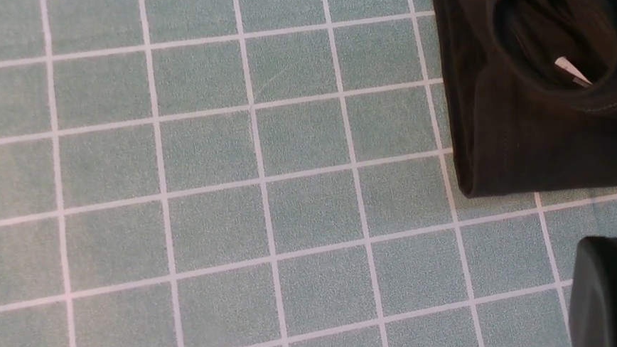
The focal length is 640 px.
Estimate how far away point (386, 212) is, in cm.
33.6
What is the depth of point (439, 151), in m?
0.347
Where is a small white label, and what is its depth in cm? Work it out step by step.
Pixel: (571, 71)
Opposite edges: (557, 58), (587, 87)
Size in the image = sqrt((587 - 557)^2 + (87 - 58)^2) = 42 px
Physical size ≈ 2.2 cm
Depth = focal length * physical size / size in the image = 640 * 2.2 / 42 = 33.5 cm
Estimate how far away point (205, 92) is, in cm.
33.6
